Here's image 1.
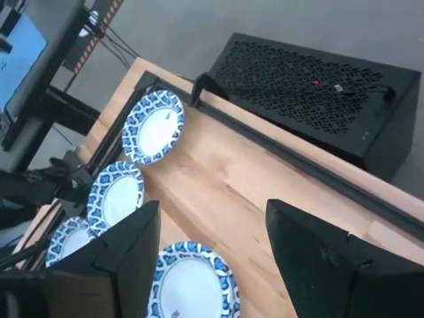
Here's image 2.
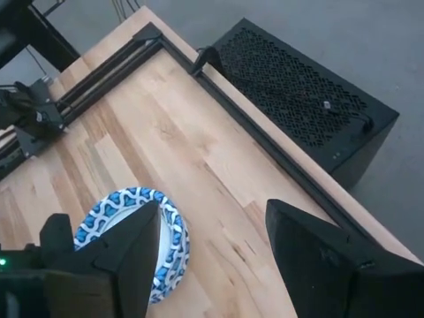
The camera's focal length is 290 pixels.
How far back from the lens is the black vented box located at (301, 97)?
0.846 m
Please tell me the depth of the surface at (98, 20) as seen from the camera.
2.165 m
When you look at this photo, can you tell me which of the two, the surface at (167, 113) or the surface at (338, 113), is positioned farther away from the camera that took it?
the surface at (338, 113)
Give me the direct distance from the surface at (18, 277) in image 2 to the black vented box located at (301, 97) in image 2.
0.879 m
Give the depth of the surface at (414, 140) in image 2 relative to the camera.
1.274 m
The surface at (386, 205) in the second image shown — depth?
1.205 m
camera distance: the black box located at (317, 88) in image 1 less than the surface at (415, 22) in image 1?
yes
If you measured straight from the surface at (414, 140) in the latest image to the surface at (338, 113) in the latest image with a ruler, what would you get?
0.695 m
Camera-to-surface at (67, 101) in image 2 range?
0.688 m
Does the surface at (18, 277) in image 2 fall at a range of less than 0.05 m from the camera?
yes
